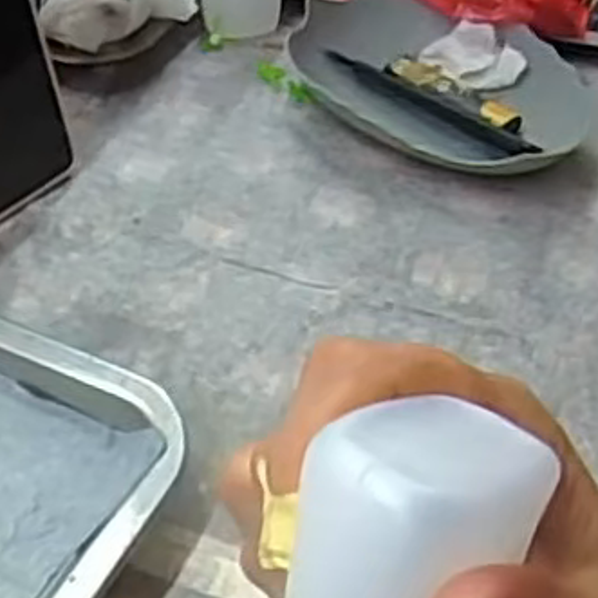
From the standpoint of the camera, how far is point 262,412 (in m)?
0.43

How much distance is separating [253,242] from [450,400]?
309 mm

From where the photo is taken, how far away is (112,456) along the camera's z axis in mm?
400

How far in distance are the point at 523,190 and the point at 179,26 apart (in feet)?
0.69

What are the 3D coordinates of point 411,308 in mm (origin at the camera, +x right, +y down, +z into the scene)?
(47, 3, 469)

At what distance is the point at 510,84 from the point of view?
1.886ft

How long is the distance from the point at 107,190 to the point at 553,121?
22.7 cm

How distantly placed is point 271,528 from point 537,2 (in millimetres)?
458

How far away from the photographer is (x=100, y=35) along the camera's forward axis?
0.57 m

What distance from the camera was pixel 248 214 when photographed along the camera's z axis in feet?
1.68

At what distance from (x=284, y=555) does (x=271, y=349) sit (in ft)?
0.88

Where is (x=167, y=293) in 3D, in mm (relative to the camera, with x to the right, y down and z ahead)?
(-57, -3, 473)

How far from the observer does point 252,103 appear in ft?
1.89

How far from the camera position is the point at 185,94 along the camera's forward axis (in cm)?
58.2

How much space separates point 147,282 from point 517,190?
0.593 ft

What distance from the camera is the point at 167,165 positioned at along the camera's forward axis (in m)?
0.54

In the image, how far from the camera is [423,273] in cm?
48.8

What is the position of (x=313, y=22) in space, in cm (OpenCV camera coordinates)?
(0.8, -15.2, 59.9)
